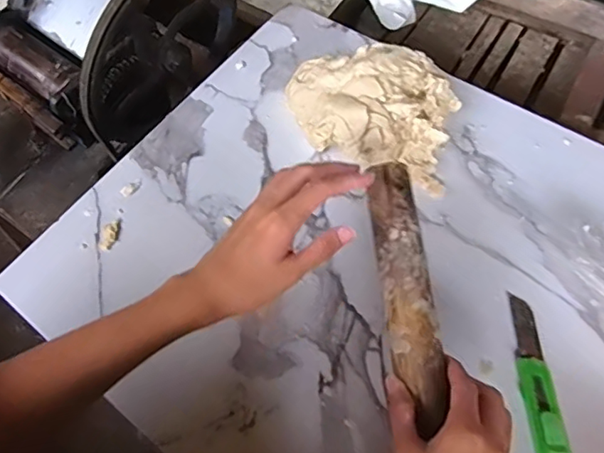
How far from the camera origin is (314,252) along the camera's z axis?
39.7cm

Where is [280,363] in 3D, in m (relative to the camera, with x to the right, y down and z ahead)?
(-0.022, 0.115, 0.489)

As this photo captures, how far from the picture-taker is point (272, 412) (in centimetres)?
47.2

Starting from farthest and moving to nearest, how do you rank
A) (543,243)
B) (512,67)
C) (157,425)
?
(512,67) → (543,243) → (157,425)

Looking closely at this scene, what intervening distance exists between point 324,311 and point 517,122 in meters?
0.297

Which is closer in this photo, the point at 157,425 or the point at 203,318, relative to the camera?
the point at 203,318

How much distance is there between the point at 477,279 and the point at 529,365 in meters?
0.080

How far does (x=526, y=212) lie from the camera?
22.73 inches

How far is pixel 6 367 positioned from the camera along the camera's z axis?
1.108ft

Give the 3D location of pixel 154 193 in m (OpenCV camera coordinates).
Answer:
(-0.154, -0.035, 0.552)

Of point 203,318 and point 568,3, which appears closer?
point 203,318

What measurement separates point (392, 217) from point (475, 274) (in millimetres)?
143

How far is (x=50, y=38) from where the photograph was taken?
0.655m

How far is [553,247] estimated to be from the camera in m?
0.565

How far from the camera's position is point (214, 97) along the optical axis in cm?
61.8

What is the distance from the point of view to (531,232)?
1.866 ft

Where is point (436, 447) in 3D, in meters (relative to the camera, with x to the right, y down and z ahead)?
(0.077, 0.133, 0.376)

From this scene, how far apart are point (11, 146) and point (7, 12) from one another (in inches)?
9.51

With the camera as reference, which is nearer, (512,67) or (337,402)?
(337,402)

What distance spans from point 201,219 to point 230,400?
0.172m

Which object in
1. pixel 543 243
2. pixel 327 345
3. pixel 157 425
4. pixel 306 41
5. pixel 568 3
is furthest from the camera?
pixel 568 3

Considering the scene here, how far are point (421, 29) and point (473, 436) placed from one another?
1.015 meters

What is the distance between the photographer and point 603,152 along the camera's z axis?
23.80 inches
